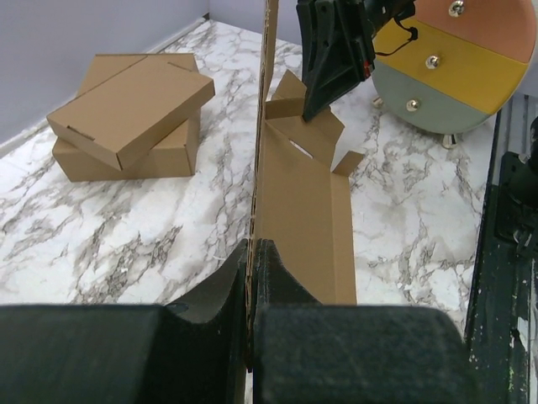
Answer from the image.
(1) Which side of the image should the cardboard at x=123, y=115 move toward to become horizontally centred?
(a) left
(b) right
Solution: b
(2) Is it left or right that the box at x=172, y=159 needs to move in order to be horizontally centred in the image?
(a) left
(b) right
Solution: b
